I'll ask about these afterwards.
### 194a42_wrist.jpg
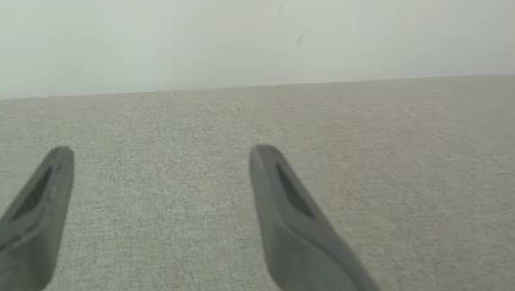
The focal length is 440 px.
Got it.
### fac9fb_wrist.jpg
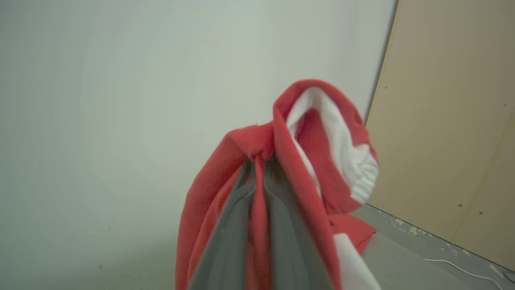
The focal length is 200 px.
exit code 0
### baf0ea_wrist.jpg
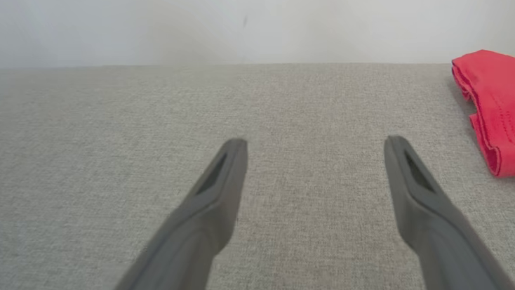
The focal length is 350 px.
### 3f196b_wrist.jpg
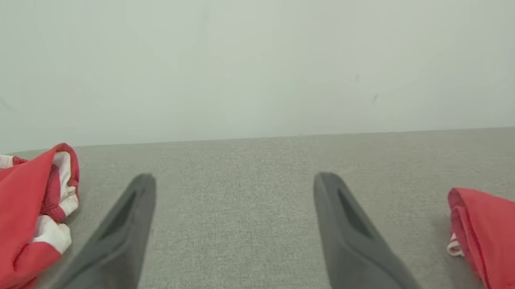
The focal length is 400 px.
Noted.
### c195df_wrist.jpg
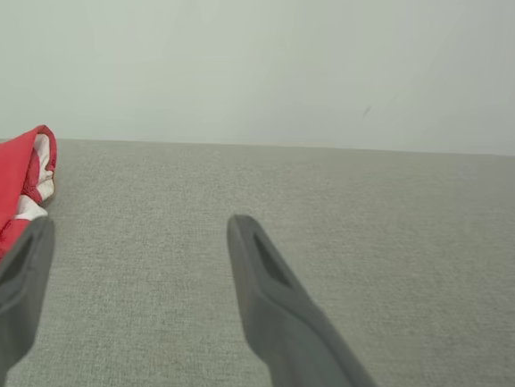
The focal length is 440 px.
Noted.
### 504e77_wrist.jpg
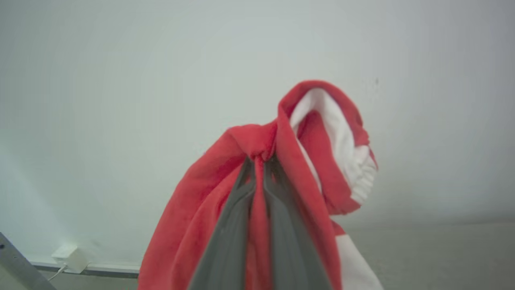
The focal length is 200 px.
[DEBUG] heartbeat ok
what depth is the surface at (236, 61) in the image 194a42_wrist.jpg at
22.4 inches
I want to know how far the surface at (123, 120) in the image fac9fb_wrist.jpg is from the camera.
14.1 inches
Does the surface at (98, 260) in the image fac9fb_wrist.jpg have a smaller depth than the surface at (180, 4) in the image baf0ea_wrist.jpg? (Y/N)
Y
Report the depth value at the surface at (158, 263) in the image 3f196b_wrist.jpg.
10.5 inches
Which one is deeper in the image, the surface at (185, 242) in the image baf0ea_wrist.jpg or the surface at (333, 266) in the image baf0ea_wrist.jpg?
the surface at (333, 266) in the image baf0ea_wrist.jpg
